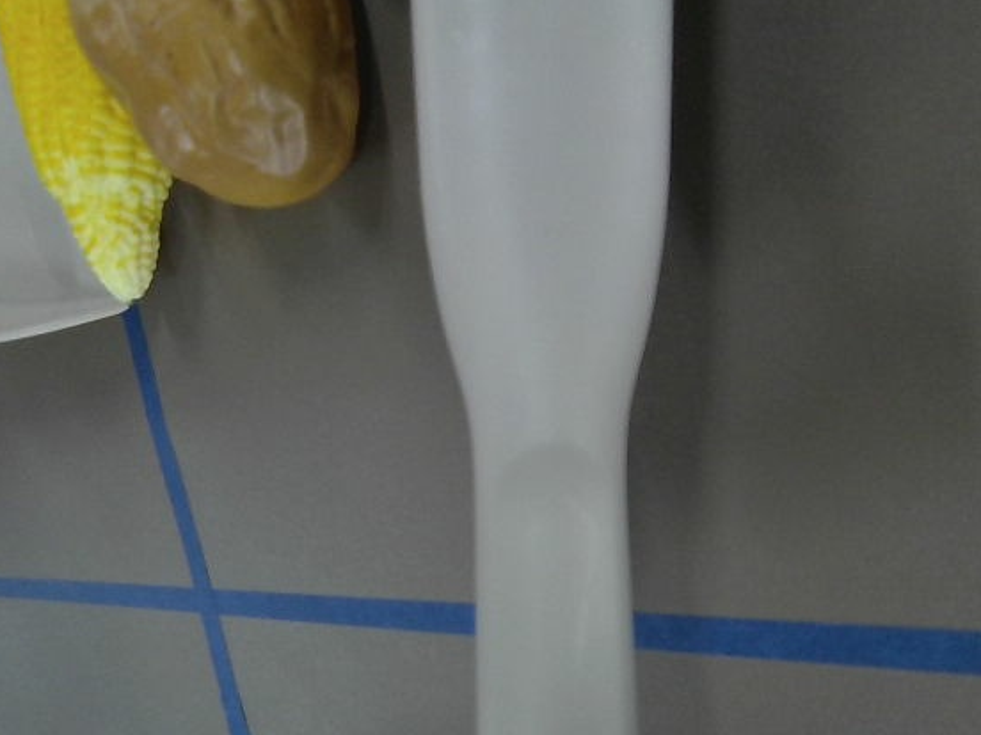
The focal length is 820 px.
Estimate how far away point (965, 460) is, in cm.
16.2
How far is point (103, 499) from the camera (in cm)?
32.4
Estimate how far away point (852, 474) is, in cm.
17.3
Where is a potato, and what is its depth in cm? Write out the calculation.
Pixel: (231, 75)
Opposite edges: (114, 94), (358, 94)
Span in the image = 358 − 114 = 244 px
Actual span ≈ 5.5 cm
Distance from the camera = focal length × actual span / span in the image = 820 × 5.5 / 244 = 18.5 cm
